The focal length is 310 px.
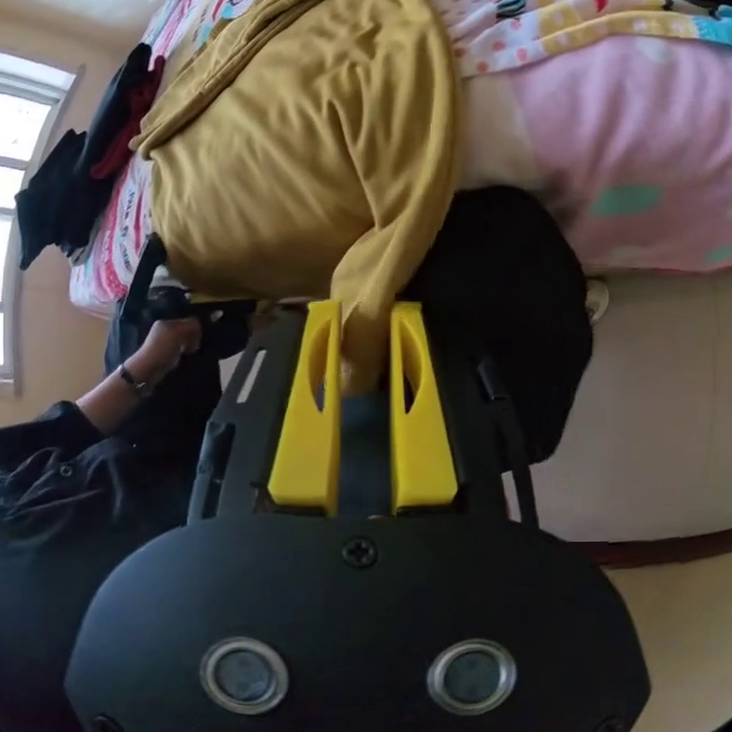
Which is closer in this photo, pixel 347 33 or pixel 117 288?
pixel 347 33

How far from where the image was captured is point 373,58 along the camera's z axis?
16.2 centimetres

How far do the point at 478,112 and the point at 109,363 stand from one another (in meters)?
0.682

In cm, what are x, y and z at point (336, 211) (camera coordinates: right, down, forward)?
(-2.4, -12.4, 23.2)

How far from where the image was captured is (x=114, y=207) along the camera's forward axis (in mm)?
531

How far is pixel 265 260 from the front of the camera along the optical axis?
1.010 feet

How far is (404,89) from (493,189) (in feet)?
0.305

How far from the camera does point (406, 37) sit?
141 millimetres

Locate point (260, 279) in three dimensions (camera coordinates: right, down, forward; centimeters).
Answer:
(-12.5, -9.9, 34.6)

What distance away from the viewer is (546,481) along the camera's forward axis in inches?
26.72

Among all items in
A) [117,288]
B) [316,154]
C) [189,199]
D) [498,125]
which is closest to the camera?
[498,125]

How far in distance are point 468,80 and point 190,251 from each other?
348 millimetres

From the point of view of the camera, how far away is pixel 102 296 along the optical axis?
62.2cm

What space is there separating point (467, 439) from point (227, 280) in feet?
1.209

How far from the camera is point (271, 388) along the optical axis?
0.084m

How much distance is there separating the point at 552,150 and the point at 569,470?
2.419ft

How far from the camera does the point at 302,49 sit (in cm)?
19.3

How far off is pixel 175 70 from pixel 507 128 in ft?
2.635

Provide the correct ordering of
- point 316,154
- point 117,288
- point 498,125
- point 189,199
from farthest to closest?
point 117,288 → point 189,199 → point 316,154 → point 498,125

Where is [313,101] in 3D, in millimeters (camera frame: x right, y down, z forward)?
(-43, -209, 190)

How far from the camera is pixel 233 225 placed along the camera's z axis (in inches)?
11.19

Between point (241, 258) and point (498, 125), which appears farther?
point (241, 258)

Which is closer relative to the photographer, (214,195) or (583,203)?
(583,203)
